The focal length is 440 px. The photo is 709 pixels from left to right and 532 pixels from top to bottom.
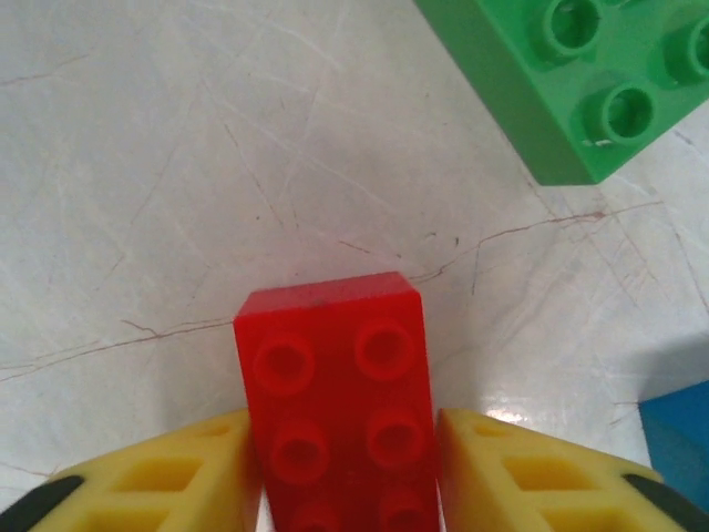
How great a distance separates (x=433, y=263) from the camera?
0.299 ft

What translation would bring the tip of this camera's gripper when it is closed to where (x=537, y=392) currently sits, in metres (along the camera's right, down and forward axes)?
(0.042, -0.007, 0.005)

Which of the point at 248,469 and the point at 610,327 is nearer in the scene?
the point at 248,469

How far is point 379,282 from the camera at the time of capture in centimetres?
8.2

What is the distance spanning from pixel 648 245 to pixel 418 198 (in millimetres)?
52

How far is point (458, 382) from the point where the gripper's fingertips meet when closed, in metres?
0.026

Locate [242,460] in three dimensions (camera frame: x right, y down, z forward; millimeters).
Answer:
(-18, 32, 73)

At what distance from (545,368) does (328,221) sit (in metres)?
0.059

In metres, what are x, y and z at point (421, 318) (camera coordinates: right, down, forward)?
(0.012, 0.008, 0.072)

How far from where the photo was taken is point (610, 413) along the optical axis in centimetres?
10.0

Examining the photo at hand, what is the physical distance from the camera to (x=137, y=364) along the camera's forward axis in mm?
90

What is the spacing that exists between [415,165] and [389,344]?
0.122 feet

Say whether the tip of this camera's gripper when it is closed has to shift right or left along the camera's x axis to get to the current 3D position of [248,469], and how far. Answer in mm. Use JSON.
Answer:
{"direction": "left", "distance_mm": 18}

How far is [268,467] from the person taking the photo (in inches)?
2.97

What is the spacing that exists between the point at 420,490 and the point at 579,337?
50 mm

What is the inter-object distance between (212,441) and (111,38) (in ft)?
0.246

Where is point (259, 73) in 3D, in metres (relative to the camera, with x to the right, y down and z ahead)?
(-0.017, -0.037, 0.082)

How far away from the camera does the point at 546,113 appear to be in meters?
0.069

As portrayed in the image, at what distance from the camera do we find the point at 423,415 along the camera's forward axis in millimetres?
75

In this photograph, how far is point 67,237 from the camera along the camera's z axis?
85 mm

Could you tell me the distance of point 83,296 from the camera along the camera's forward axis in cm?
8.7

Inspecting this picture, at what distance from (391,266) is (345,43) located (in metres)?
0.044

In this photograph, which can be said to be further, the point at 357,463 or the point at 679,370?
the point at 679,370
